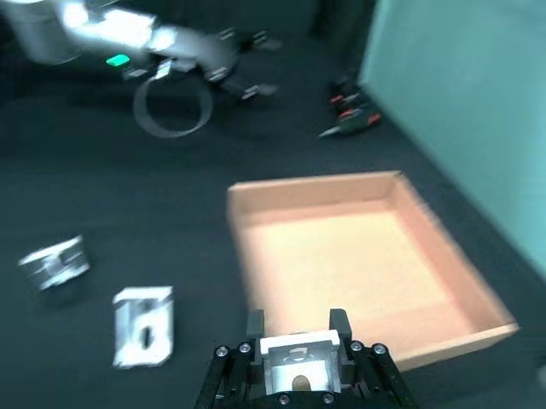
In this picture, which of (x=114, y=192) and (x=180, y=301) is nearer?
(x=180, y=301)

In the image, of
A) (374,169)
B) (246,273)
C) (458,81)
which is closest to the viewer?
(246,273)

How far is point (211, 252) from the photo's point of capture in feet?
1.099

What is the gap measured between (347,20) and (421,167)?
0.656 meters

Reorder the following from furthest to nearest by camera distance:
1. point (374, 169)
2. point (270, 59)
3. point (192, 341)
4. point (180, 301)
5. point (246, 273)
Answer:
point (270, 59)
point (374, 169)
point (246, 273)
point (180, 301)
point (192, 341)

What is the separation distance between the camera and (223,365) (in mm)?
130

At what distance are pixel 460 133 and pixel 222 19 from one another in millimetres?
647

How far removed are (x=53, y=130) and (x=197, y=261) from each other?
0.283m

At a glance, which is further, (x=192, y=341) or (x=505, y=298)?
(x=505, y=298)

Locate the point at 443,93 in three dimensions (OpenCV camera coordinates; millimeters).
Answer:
(425, -279, 830)

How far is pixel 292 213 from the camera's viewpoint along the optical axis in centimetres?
38.8

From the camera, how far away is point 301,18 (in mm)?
881

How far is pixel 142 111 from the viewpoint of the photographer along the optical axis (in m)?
0.493

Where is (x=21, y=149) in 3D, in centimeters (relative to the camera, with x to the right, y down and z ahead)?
(-30.2, -6.7, 40.1)

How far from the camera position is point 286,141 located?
49.3cm

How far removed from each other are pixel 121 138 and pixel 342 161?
0.992 feet

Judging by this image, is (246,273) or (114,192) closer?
(246,273)

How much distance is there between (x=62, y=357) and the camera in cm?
24.8

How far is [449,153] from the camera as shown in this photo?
0.835 metres

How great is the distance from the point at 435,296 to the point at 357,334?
0.332 ft

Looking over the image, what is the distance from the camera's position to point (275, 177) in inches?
16.99

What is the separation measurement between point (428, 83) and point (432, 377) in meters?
0.804

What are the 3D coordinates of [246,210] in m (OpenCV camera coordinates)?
(-0.029, 0.006, 0.373)
